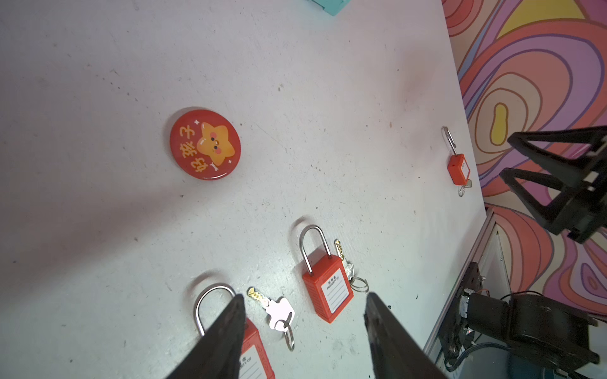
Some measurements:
Operator: If a vertical line is drawn on the image halfway between the red star badge seen at x=205, y=144 and the padlock seen at x=328, y=289, is the red star badge seen at x=205, y=144 to its left or right? Format: JSON
Robot: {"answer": "left"}
Operator: If objects in the photo were listed from top to bottom, which of the red star badge seen at x=205, y=144 or the padlock seen at x=328, y=289 would come earlier? Format: JSON
Robot: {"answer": "the red star badge"}
Operator: Suppose a toy car drives from the red star badge seen at x=205, y=144 straight to the photo's left side. Does it have to cross the middle of the photo? Format: JSON
Robot: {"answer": "no"}
Operator: If this image loads line by line from the top down, which of the padlock seen at x=328, y=289 or the red star badge seen at x=205, y=144 appears on screen first? Format: JSON
Robot: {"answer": "the red star badge"}
